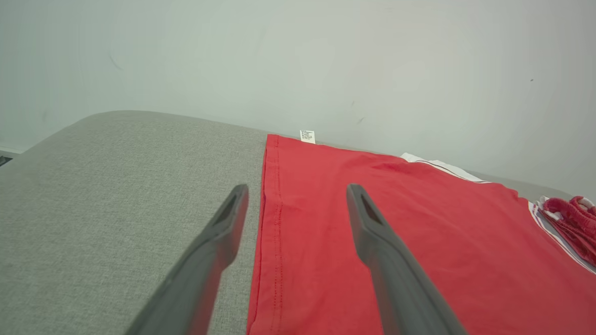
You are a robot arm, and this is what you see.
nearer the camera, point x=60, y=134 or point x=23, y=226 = Point x=23, y=226.
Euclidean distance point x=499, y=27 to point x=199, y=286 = 0.719 m.
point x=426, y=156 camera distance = 0.668 m.
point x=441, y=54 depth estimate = 0.534 m.
